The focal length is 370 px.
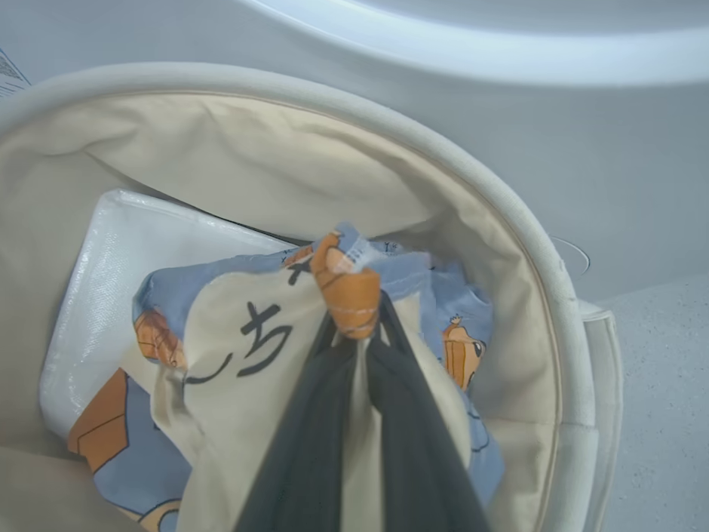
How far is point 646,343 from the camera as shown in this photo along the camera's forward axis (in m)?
0.439

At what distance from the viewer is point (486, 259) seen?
0.193 meters

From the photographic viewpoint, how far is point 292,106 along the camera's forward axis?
19.4cm

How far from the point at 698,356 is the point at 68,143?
68.9cm

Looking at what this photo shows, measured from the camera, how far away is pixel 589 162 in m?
0.184

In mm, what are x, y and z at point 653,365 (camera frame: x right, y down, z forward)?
(374, 125, 433)

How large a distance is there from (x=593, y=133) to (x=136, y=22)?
24.2 centimetres

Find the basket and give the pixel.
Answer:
(496, 205)

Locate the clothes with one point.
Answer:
(248, 333)

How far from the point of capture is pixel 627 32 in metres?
0.133

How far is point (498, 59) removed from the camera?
0.160 meters

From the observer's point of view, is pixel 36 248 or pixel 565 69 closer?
pixel 565 69

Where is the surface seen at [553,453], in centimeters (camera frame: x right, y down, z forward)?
(8.5, 8.1, 15.3)

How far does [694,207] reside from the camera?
184 mm

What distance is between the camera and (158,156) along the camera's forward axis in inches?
8.75

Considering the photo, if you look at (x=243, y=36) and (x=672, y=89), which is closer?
(x=672, y=89)

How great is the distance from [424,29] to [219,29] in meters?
0.102

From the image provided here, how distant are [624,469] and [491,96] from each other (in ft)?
1.477
